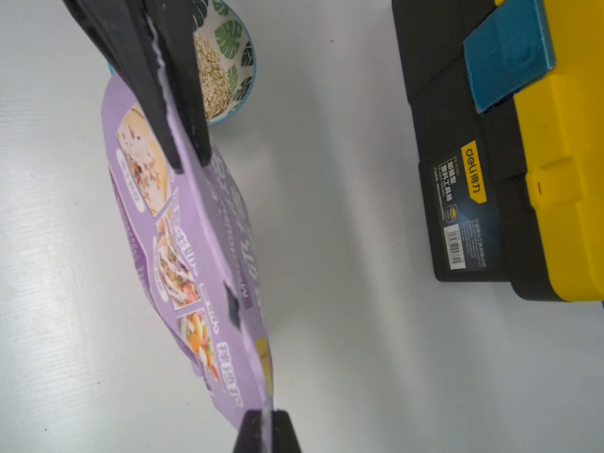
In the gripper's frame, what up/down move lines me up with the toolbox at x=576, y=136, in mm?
You'd move 59 mm up.
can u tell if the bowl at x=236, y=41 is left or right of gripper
Left, no doubt.
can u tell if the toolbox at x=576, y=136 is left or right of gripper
Right, no doubt.
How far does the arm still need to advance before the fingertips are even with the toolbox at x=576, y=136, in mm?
152 mm from the fingertips.
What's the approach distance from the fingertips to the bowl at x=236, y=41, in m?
About 0.264 m.
